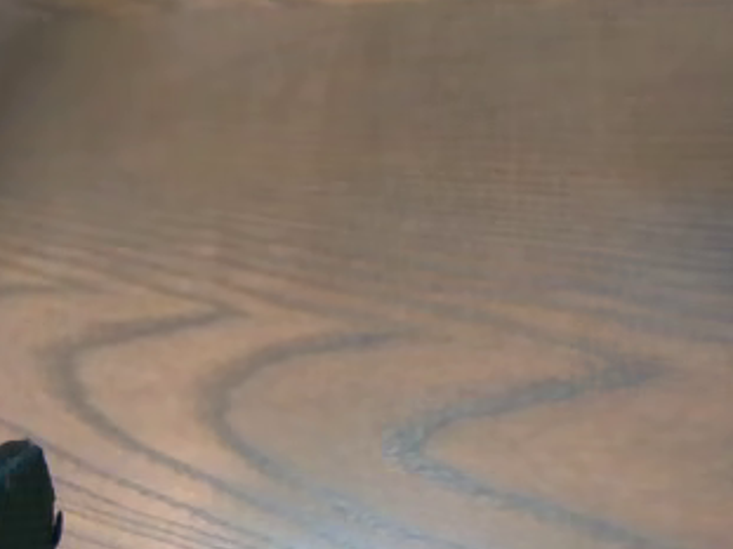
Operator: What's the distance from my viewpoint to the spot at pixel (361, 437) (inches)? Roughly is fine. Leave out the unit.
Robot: 13
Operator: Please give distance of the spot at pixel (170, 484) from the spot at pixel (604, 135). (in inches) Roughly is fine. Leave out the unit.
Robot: 10
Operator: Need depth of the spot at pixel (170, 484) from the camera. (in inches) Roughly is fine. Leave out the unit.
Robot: 14
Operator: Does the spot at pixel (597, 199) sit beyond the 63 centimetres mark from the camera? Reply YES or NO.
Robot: NO
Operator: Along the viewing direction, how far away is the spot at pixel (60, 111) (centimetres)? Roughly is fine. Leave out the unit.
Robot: 47
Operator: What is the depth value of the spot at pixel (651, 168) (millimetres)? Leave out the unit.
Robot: 317
